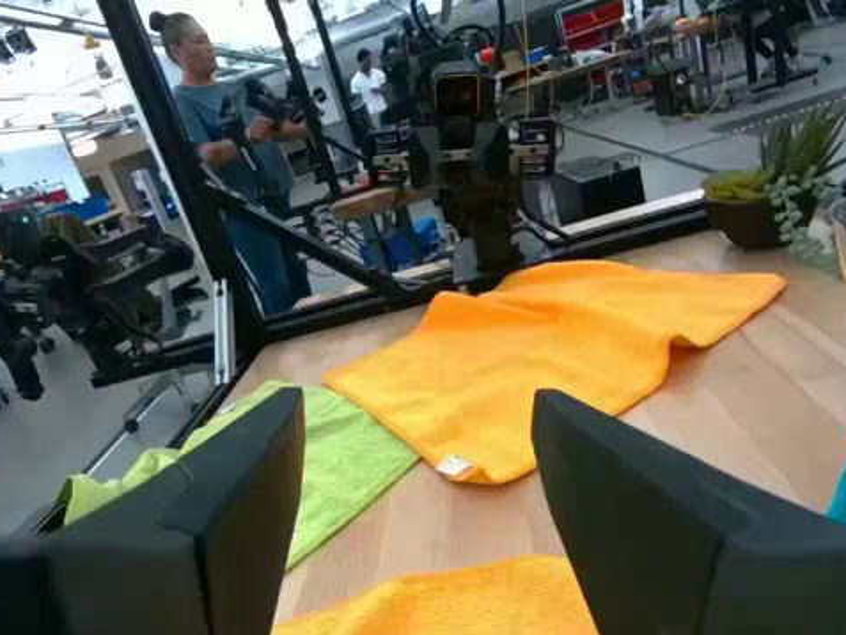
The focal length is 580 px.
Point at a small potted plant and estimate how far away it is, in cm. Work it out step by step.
Pixel: (761, 201)
Opposite edges: (761, 144), (813, 210)
Size in pixels = √((813 - 761)² + (210 - 144)²) = 84 px
Physical size ≈ 8.5 cm
Depth = focal length × physical size / size in pixels = 580 × 8.5 / 84 = 58.7 cm
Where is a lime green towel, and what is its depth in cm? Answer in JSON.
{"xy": [355, 458], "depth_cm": 46.6}
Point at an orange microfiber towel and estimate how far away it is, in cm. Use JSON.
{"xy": [573, 330], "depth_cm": 55.0}
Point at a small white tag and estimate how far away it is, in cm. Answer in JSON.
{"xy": [451, 467], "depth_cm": 41.4}
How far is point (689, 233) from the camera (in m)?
0.70
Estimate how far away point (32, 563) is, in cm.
3.5
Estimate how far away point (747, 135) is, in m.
3.87
